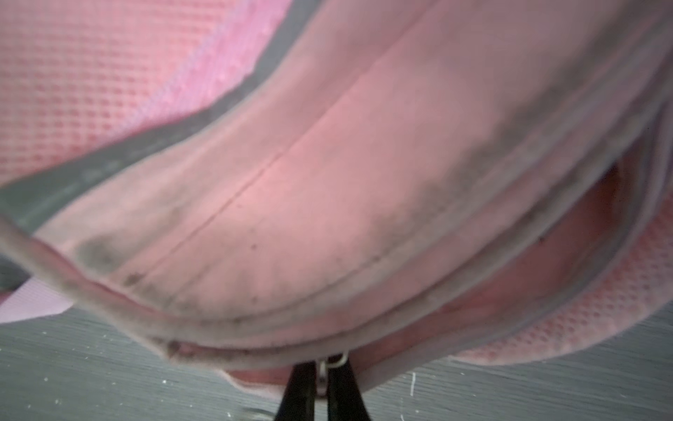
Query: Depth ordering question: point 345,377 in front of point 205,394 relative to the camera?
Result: yes
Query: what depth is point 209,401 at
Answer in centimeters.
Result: 16.5cm
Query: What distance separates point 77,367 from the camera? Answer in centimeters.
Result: 16.4cm
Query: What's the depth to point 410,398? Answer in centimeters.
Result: 15.9cm
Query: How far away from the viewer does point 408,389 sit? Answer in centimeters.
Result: 15.8cm
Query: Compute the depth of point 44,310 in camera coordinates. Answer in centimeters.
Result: 15.4cm
